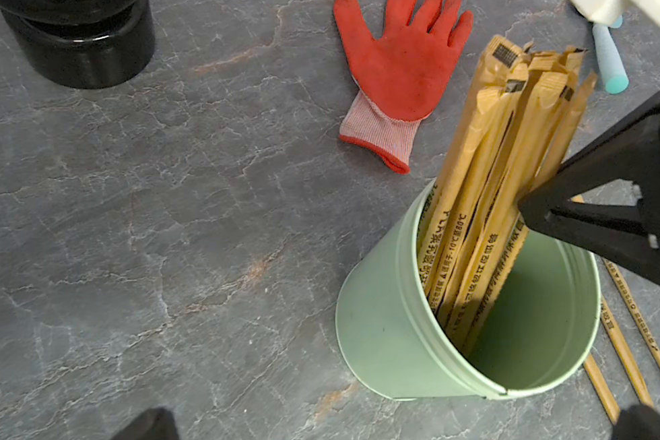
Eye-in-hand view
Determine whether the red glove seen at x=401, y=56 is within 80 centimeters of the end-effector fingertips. Yep
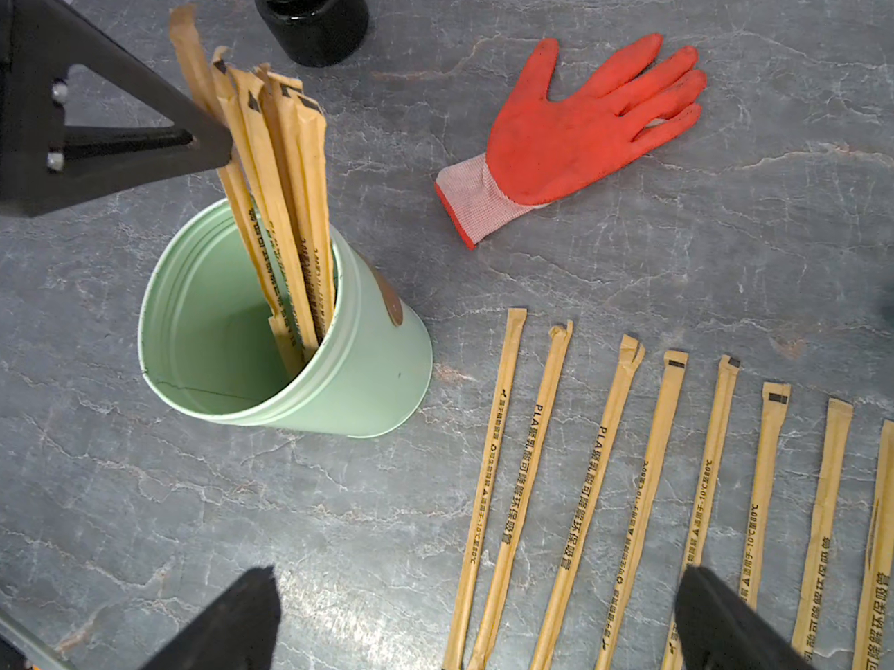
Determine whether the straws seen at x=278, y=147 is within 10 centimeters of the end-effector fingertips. Nope
